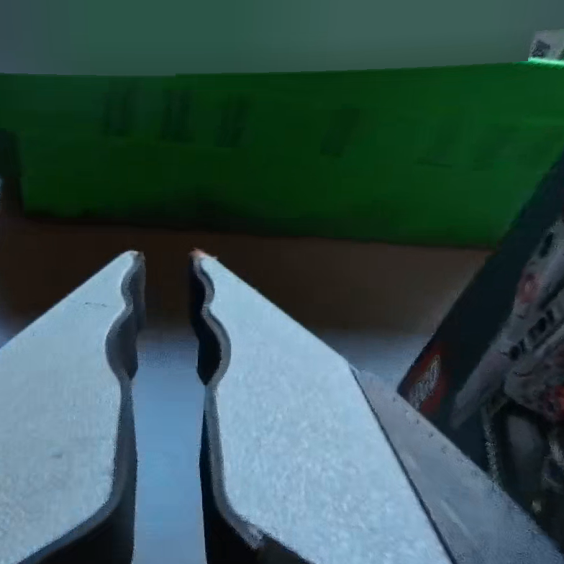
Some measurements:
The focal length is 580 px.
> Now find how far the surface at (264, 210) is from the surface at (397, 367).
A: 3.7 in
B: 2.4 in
A
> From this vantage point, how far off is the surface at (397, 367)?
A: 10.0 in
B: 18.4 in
A
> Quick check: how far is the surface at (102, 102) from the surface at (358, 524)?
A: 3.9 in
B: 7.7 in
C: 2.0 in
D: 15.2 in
B
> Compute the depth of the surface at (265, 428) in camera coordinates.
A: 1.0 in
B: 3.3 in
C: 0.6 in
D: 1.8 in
B
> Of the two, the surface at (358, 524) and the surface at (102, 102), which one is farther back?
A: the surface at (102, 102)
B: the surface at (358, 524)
A
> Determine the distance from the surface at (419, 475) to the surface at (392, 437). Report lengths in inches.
0.3 in
